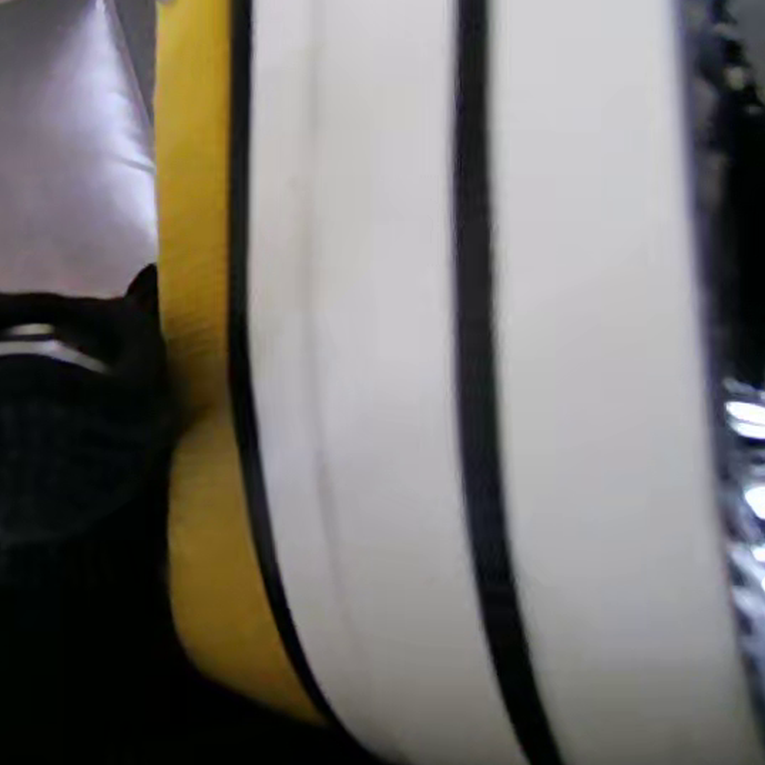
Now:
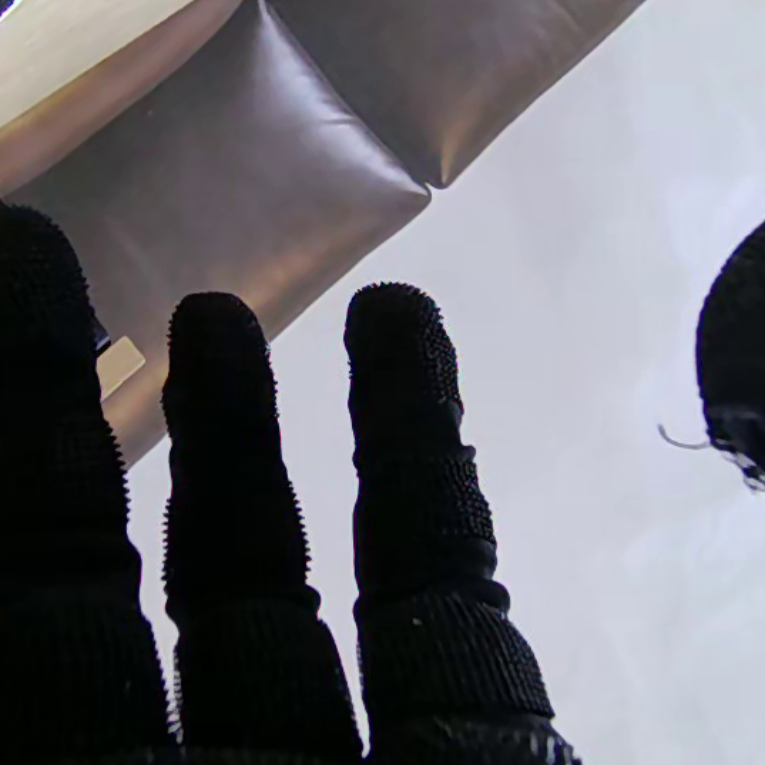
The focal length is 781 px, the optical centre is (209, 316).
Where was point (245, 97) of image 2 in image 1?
[34, 89]
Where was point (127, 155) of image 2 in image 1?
out of view
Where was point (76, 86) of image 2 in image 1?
out of view
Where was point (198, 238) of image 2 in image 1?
out of view
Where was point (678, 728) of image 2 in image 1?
out of view
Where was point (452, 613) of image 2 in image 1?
on the gripper
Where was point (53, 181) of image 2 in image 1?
out of view
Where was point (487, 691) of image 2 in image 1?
on the gripper
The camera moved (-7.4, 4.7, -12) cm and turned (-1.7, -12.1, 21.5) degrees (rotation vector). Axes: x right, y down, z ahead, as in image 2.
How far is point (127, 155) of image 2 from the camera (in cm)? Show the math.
Same point in image 1: out of view, so can't triangulate
Estimated depth ≈ 52.8 cm
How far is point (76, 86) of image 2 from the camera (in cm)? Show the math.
Same point in image 1: out of view, so can't triangulate
Estimated depth ≈ 50.4 cm
